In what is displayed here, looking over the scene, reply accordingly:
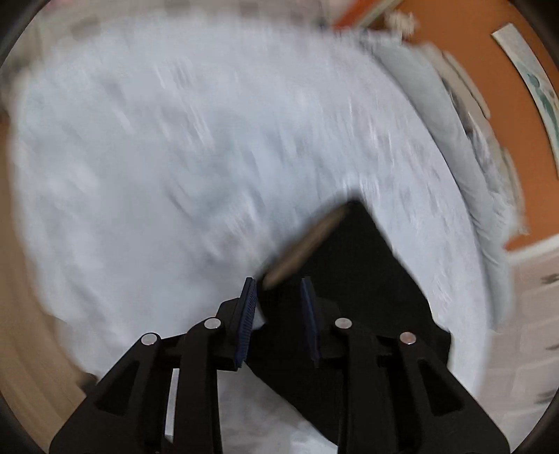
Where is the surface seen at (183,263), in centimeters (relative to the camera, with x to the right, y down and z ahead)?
(-7.3, 2.8, 15.4)

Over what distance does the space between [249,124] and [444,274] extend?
0.486m

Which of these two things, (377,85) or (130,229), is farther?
(377,85)

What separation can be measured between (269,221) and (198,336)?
0.469ft

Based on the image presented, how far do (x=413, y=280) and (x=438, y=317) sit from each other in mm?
145

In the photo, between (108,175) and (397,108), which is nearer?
(108,175)

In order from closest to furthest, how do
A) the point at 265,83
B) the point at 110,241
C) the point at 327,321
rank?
1. the point at 327,321
2. the point at 110,241
3. the point at 265,83

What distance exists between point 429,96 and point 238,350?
107.4 cm

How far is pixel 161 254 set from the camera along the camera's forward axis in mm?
147

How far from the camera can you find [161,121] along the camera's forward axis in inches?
6.94

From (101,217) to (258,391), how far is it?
193 mm

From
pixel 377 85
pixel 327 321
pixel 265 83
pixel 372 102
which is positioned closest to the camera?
pixel 327 321

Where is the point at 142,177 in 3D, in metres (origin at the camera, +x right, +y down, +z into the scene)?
(-0.116, -0.043, 0.155)

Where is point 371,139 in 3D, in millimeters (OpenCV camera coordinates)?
(177, -166, 358)

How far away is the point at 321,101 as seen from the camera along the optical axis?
0.315 m

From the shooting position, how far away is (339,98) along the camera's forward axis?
0.353 metres

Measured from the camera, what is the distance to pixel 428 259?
1.117ft

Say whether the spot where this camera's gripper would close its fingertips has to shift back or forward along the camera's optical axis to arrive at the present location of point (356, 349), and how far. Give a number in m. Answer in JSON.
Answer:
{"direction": "back", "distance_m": 0.070}

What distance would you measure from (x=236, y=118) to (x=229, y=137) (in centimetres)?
3.3

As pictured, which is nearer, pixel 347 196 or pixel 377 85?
pixel 347 196

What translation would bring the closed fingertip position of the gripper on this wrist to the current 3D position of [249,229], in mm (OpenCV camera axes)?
(-25, -33, 59)

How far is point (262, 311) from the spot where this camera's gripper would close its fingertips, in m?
0.051

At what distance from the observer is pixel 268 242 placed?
19.5 cm

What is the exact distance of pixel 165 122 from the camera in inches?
7.00

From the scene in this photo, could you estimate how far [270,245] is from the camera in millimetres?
194

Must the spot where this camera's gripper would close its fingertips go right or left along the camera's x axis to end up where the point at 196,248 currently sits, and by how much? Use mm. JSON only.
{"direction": "left", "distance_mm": 64}

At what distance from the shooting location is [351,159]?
29.8 centimetres
